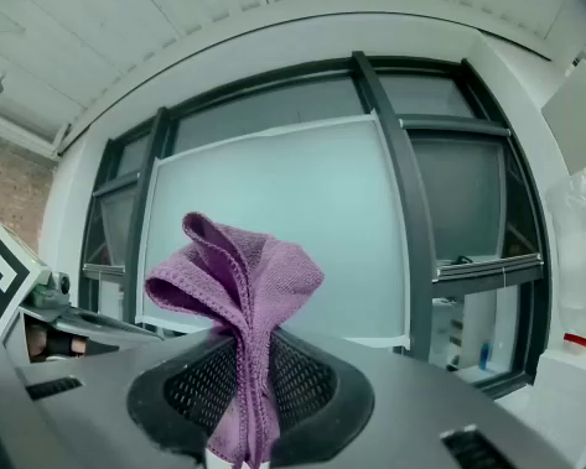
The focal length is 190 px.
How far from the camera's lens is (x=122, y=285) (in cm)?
109.4

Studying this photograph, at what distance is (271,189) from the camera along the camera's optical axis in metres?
1.027

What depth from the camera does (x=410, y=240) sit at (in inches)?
30.95

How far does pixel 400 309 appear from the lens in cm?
81.3

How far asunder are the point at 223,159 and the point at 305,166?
0.548 meters

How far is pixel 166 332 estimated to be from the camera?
3.190 feet

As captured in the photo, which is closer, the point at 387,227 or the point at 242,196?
the point at 387,227

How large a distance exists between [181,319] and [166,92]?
6.113ft

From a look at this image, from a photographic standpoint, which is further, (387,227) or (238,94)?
(238,94)

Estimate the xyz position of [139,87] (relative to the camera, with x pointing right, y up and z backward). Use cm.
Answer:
(-128.1, 134.0, -104.3)

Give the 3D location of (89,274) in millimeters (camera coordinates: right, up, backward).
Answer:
(-1888, -382, -1114)

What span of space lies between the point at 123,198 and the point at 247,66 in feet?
5.070

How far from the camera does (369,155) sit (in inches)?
38.40

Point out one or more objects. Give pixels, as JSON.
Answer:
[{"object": "cloth", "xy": [238, 281]}]

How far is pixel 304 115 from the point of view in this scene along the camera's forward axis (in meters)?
1.166

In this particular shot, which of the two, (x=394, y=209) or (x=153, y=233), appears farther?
(x=153, y=233)

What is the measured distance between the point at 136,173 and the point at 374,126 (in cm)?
175.4

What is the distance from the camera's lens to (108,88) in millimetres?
938
